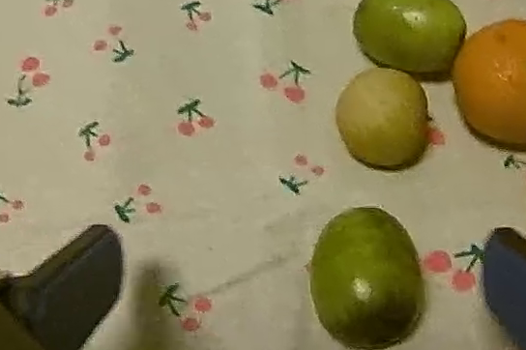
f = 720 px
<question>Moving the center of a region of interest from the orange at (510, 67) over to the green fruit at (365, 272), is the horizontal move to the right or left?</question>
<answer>Left.</answer>
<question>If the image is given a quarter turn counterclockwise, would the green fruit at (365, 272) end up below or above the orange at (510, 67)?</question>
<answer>Below.</answer>
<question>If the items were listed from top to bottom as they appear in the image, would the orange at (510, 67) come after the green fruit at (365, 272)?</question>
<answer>No.</answer>
